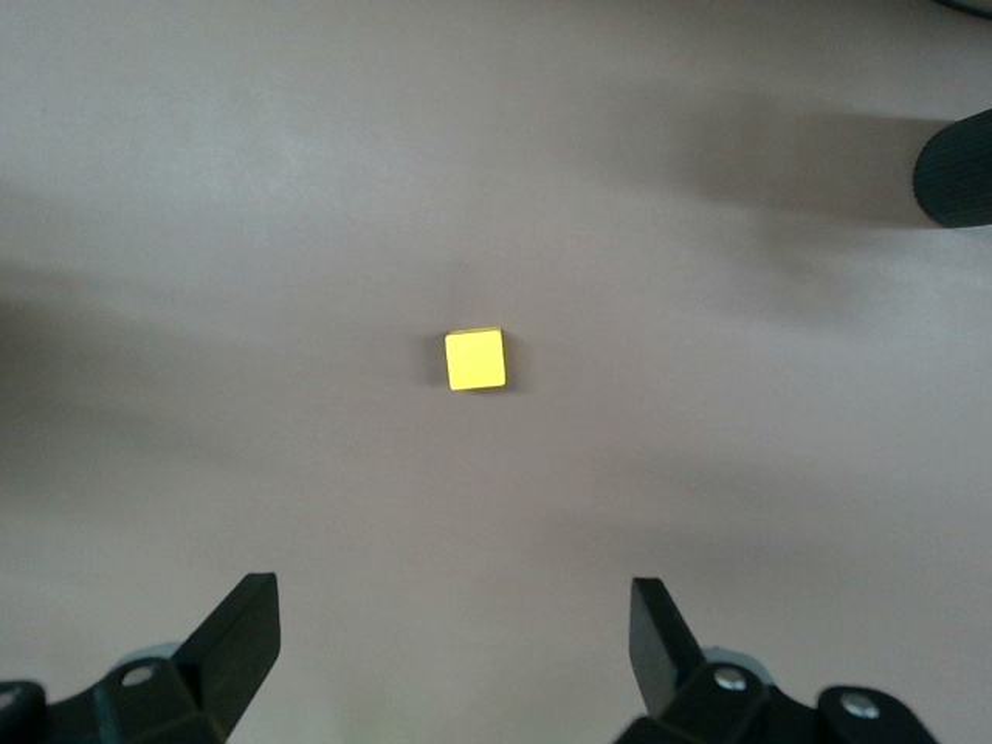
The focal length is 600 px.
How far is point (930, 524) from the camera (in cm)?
60.1
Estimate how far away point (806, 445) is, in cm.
59.0
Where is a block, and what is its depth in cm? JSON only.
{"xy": [476, 365], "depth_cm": 53.6}
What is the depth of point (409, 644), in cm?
63.1
